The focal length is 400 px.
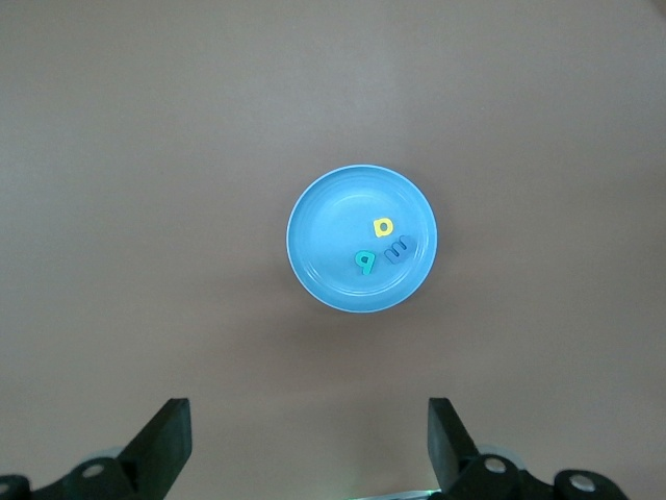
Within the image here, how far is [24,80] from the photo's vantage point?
509mm

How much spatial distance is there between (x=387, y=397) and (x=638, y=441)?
395 millimetres

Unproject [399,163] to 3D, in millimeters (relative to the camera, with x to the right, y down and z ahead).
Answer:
(83, -120, 530)

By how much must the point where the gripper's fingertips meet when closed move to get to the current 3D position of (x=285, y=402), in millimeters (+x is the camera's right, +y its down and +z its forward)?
(-65, 158, 436)

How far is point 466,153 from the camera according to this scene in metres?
0.528

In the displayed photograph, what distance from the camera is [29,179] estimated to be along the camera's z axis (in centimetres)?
53.4

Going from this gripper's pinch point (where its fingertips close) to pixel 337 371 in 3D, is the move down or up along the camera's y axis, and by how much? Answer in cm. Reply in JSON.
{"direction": "down", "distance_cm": 10.9}

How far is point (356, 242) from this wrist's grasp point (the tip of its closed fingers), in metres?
0.390

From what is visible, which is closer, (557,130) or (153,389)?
(557,130)

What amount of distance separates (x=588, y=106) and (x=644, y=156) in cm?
10.3

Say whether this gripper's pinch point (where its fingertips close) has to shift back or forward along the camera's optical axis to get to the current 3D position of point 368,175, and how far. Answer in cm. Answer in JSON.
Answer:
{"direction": "forward", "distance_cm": 35.7}

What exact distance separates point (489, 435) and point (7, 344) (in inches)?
28.63

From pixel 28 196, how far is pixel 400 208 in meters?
0.499

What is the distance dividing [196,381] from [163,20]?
1.599 feet

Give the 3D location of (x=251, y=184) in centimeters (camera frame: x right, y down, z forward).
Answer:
(-11.3, -9.2, 53.5)

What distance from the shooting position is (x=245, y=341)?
1.902ft

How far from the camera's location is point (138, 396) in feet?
1.960

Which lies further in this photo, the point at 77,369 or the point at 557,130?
the point at 77,369

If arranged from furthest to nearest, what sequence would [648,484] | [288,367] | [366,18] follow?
1. [648,484]
2. [288,367]
3. [366,18]

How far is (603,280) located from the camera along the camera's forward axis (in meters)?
0.563

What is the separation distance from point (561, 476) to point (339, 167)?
1.533ft

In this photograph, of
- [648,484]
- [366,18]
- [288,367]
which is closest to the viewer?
[366,18]

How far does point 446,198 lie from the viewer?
21.25 inches

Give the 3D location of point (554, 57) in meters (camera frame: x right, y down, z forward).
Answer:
(0.275, -0.248, 0.504)

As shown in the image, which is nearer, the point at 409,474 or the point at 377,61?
the point at 377,61

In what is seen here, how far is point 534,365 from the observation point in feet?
1.932

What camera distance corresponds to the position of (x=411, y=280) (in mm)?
542
